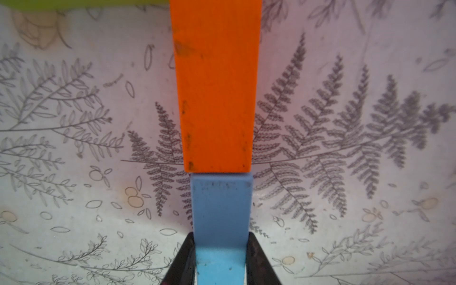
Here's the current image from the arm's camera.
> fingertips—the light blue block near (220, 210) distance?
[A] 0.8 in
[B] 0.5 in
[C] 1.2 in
C
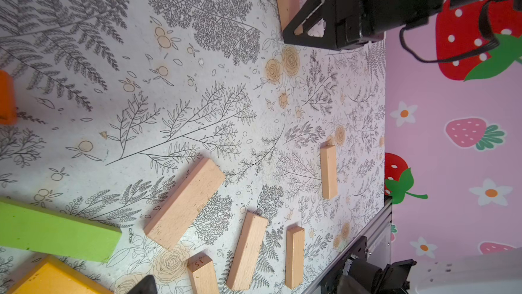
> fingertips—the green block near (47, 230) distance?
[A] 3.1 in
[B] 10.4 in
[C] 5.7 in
C
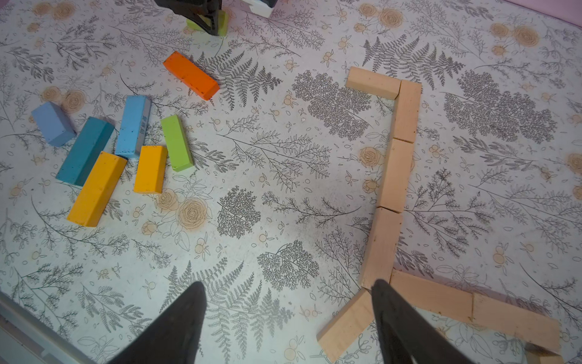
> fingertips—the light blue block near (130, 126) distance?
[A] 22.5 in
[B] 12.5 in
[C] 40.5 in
B
